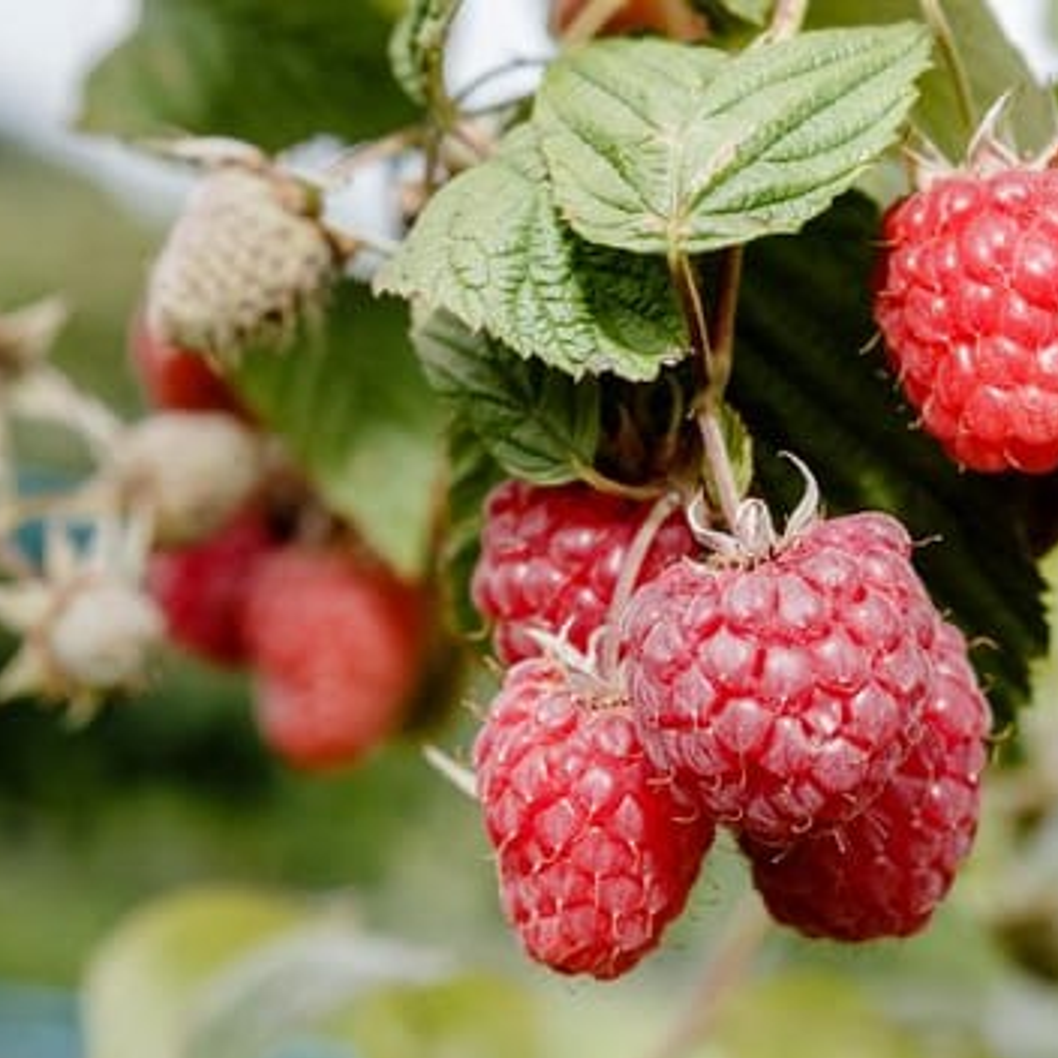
(1) Would the green leaf located at (882, 437) be farther from the viewpoint than the raspberry located at (785, 674)? Write 1 for yes and 0 for no.
Solution: 1
(2) Compute the depth of the raspberry stem located at (629, 581) in camera coordinates.
Solution: Around 24.3 centimetres.
(3) Would the leaf stem located at (713, 368) be more than 50 centimetres from the camera in this shot? Write 1 for yes and 0 for no.
Solution: 0
(4) What distance is the surface at (542, 912) from the camera at?
Solution: Around 23.8 centimetres.
(5) Say the depth of the surface at (229, 275).
Solution: Around 28.2 centimetres.
(6) Distance from the green leaf located at (882, 437) to the raspberry located at (785, 674)?
Solution: Around 4.0 centimetres.
